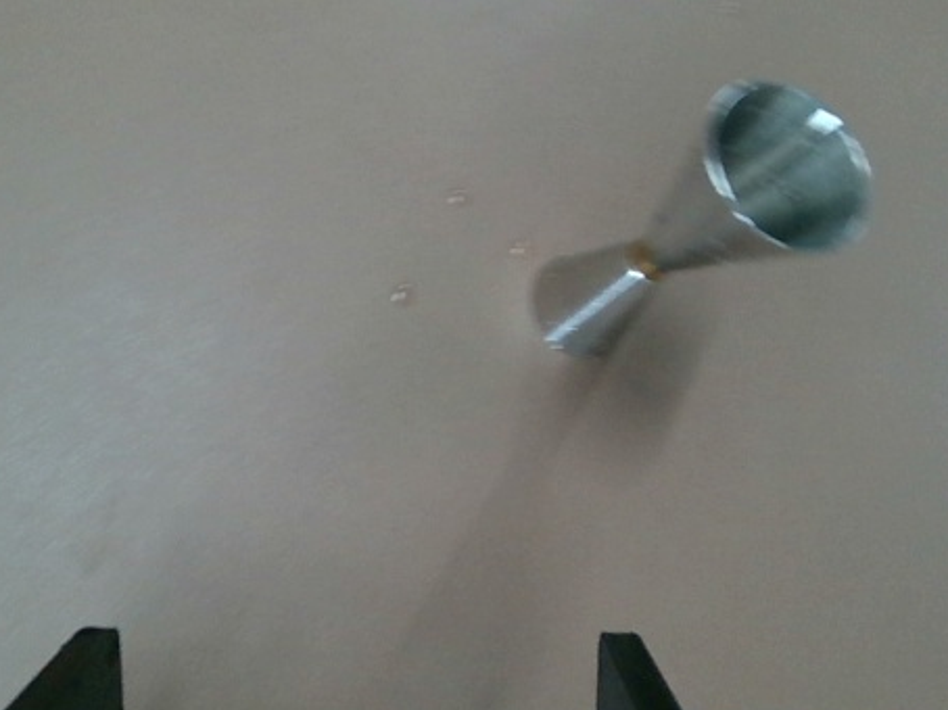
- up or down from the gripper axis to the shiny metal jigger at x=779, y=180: up
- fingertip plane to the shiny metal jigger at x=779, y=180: 6.9 centimeters
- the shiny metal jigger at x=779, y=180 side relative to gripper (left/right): right
